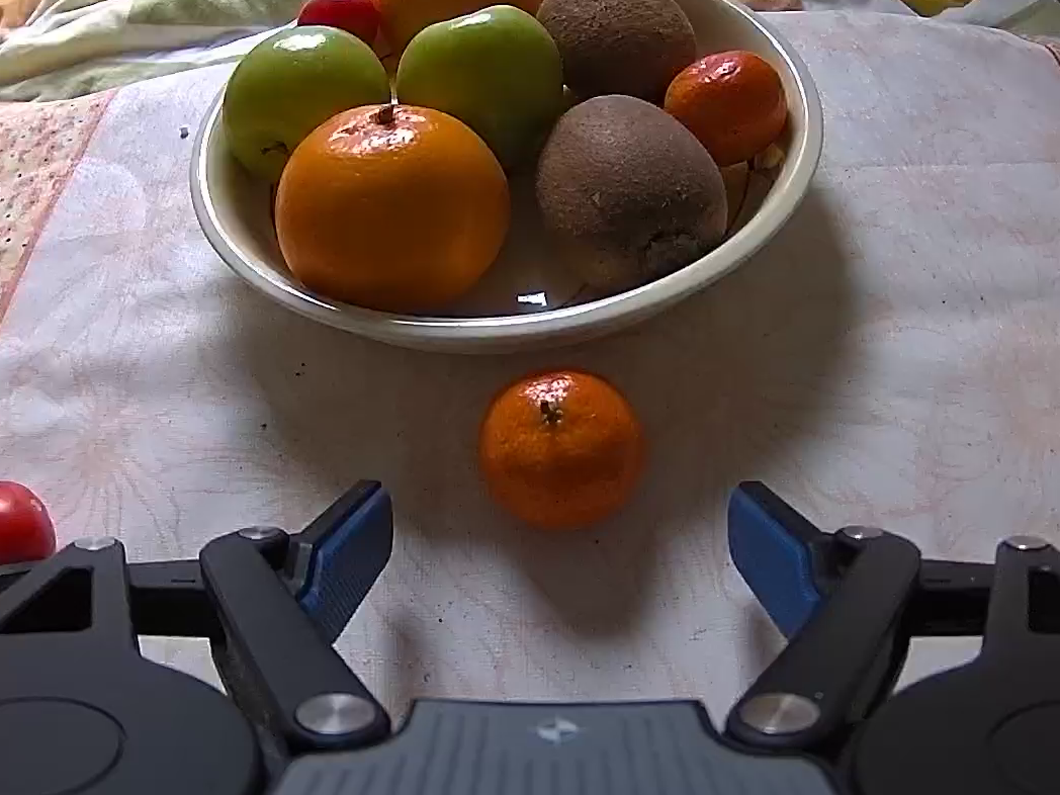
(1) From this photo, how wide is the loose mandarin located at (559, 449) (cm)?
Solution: Something like 3.7 cm.
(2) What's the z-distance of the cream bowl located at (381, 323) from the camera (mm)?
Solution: That's 173 mm.
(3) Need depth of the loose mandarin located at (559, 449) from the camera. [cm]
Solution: Around 15.8 cm.
